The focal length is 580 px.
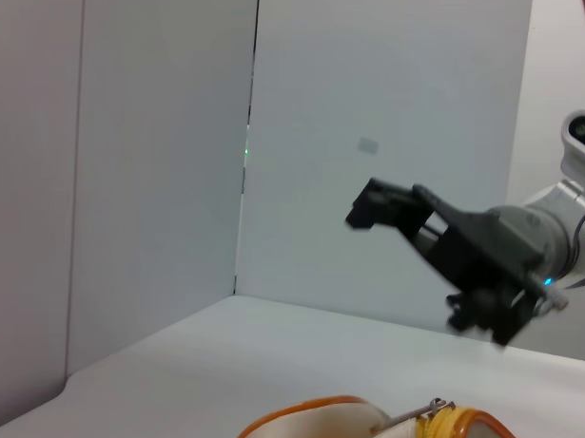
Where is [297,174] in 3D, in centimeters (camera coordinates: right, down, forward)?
(0.8, -7.3, 94.3)

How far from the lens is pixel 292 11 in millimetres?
930

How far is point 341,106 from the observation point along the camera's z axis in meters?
0.91

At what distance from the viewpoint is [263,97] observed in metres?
0.95

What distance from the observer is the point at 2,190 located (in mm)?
479

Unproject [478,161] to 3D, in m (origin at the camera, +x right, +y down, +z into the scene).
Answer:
(0.271, -0.085, 0.852)

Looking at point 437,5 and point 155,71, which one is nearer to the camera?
point 155,71

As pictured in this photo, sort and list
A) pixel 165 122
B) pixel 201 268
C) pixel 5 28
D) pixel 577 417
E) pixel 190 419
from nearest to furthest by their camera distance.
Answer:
pixel 5 28 → pixel 190 419 → pixel 577 417 → pixel 165 122 → pixel 201 268

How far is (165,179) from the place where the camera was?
0.73 metres

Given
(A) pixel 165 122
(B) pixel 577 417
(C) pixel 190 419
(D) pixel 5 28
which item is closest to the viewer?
(D) pixel 5 28

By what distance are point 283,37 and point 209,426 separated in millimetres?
636

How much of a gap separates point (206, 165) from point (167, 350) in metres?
0.28

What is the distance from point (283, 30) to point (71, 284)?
1.815ft

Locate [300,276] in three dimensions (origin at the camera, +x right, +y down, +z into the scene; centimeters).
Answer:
(1.3, 9.6, 95.3)

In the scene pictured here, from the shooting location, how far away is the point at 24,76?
49.0 centimetres

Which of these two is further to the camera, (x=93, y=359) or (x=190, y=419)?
(x=93, y=359)

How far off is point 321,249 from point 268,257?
0.309ft

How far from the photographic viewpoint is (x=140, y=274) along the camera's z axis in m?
0.70

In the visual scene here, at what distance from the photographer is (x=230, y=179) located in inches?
36.34

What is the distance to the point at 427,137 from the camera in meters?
0.87

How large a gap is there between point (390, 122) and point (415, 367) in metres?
0.37

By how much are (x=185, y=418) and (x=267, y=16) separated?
66.0 centimetres

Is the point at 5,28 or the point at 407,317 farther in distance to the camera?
the point at 407,317
